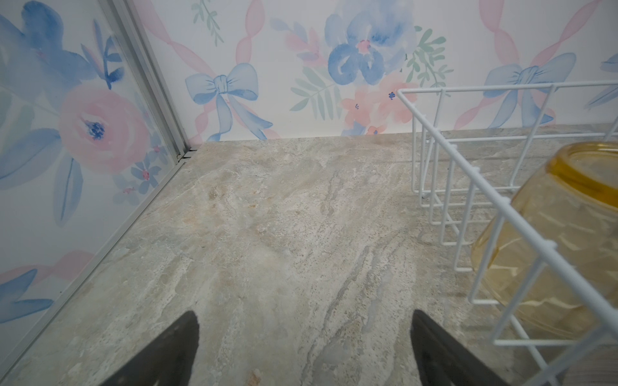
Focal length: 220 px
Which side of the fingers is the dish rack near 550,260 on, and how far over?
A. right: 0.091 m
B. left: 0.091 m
A.
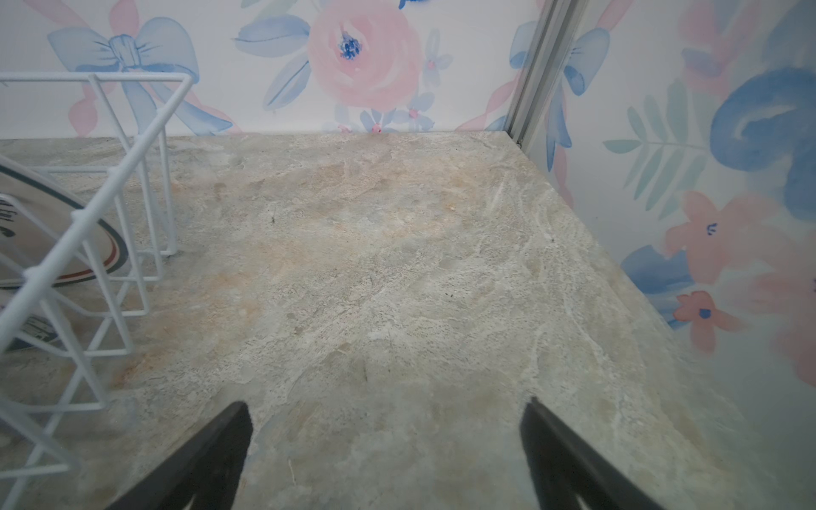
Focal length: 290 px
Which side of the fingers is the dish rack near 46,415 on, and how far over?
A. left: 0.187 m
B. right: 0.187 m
A.
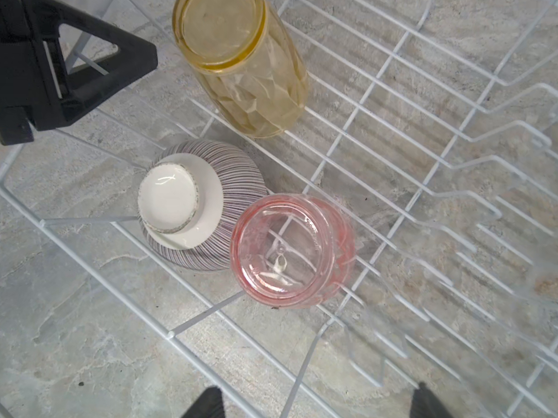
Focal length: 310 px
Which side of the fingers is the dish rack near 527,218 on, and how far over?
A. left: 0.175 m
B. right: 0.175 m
B.
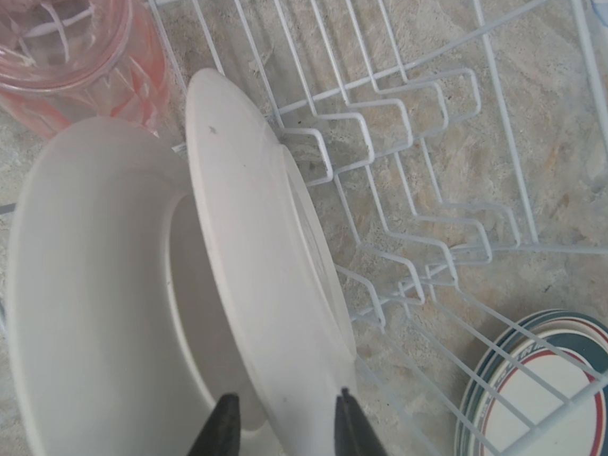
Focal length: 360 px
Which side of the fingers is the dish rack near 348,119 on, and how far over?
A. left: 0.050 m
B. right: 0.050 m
B.
